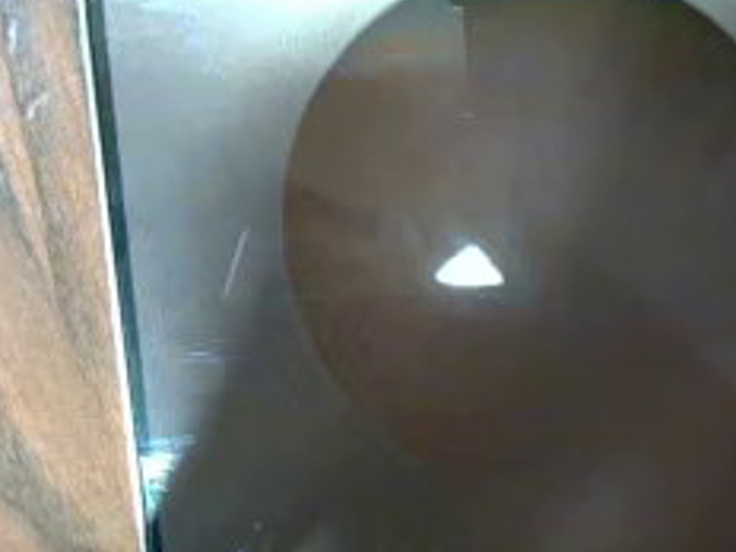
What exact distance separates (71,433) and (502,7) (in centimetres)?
11.7

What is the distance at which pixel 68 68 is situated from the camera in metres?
0.17

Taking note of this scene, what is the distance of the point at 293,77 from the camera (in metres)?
0.16

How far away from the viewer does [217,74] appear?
165 millimetres

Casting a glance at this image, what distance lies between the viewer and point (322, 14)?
0.527 feet

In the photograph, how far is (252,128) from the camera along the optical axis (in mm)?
167

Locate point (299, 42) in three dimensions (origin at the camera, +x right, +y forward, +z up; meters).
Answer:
(-0.009, 0.162, 0.034)

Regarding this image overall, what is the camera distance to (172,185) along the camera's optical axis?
0.563 ft

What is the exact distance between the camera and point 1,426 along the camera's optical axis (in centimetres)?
20.9

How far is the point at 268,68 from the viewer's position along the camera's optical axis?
16.4 centimetres

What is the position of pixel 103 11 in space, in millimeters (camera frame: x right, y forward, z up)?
(-36, 162, 37)

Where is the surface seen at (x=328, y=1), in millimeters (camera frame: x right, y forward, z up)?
(-5, 160, 40)

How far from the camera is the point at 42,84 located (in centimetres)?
17.3
